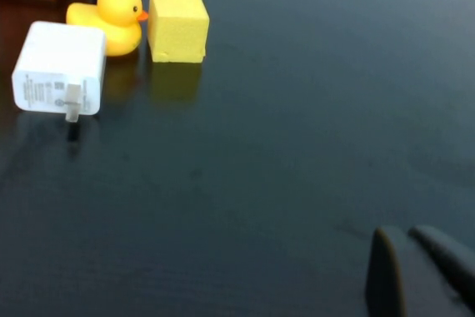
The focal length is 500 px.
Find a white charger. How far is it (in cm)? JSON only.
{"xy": [59, 71], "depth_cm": 29.6}
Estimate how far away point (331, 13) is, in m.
0.487
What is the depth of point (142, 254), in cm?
25.4
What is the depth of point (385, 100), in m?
0.395
